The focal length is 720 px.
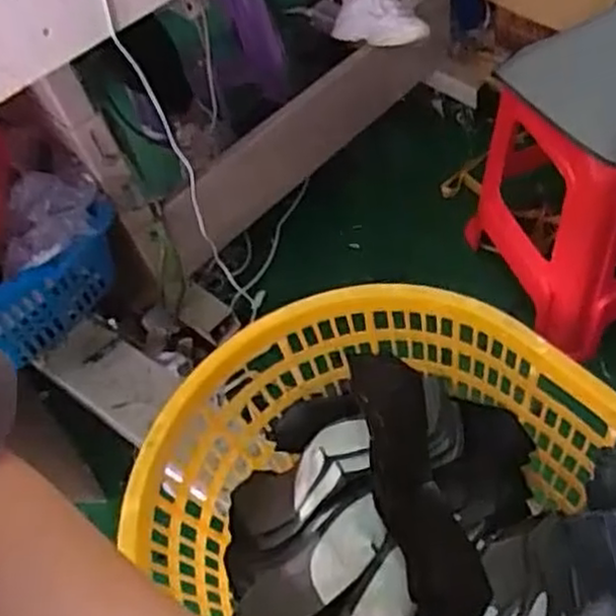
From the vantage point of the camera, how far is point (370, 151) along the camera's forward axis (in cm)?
180.1

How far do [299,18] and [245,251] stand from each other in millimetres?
1029

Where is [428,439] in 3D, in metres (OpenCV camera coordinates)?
(0.153, 0.163, 0.894)

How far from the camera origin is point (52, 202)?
3.822 ft

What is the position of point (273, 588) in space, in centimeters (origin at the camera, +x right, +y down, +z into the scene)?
(-3.3, 32.2, 87.5)

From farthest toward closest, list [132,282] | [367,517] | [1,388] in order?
[132,282]
[367,517]
[1,388]

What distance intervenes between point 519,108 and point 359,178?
62.2cm

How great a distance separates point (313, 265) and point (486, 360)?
0.893 meters

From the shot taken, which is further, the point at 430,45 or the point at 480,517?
the point at 430,45

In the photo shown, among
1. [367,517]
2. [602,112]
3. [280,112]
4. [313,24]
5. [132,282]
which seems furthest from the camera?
[313,24]

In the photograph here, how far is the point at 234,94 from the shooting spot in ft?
6.411

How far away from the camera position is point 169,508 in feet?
2.615

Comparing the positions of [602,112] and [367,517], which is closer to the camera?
[367,517]

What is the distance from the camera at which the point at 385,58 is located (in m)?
1.494

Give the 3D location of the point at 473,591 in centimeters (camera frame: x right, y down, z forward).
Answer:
(18.0, 30.1, 76.6)

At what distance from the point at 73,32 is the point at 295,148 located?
77.1cm

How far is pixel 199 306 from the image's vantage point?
144.3cm

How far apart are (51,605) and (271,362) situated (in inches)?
20.89

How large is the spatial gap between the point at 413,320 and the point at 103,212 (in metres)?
0.592

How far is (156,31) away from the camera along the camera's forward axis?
1.441 m

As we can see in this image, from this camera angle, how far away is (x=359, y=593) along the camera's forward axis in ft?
2.720

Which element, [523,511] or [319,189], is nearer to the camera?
[523,511]

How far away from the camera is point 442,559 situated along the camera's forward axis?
788 mm
